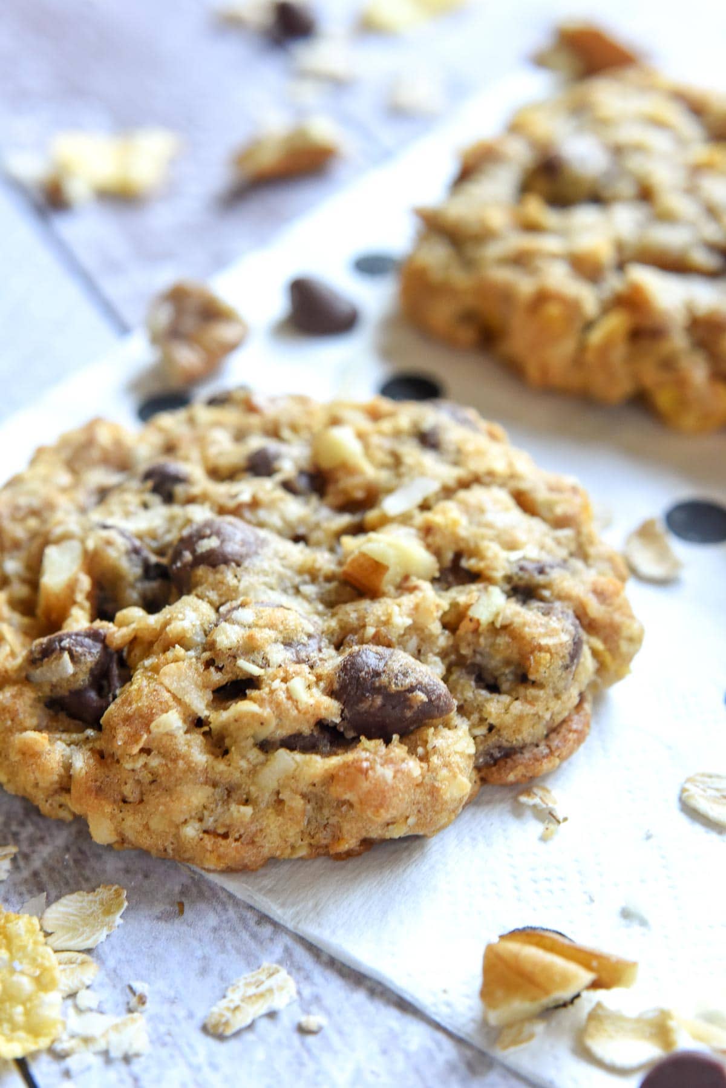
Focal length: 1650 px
The real width of the nut piece on wood near <288, 151> is roughly 0.3 in.
The breadth of the chocolate chip near <388, 693> is about 0.5 in.
